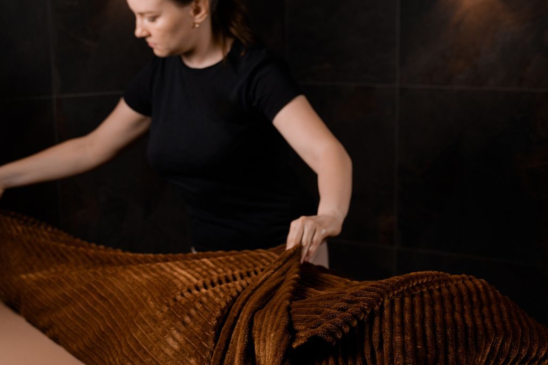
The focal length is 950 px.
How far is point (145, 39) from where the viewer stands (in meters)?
2.98

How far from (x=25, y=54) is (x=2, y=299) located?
0.75m

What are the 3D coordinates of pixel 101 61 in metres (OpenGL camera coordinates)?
(-0.50, 0.36, -2.90)

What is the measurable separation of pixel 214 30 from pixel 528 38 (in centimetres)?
132

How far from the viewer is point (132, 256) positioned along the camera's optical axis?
2.19 meters

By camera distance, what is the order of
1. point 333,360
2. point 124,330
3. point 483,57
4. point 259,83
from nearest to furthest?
point 333,360
point 124,330
point 259,83
point 483,57

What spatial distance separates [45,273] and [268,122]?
2.09ft

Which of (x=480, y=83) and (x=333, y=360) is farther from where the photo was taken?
(x=480, y=83)

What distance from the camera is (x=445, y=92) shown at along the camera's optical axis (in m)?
3.45

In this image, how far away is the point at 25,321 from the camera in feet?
7.06

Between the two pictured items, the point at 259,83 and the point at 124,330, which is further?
the point at 259,83

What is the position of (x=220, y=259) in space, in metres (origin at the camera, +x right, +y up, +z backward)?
(-0.11, -0.16, -2.02)

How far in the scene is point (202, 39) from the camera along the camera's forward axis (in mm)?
2359

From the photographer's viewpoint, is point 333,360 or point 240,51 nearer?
point 333,360

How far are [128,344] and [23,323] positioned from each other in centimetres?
44

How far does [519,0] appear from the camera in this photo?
10.6ft

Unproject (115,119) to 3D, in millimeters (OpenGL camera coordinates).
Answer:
(-415, 164, -2589)

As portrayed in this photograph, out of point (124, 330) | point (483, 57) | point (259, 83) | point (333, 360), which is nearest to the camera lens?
point (333, 360)

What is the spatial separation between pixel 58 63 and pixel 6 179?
420mm

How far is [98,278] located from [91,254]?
208 millimetres

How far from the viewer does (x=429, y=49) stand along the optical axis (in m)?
3.47

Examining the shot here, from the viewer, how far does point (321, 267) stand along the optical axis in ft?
6.56

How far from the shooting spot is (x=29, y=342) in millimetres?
2027
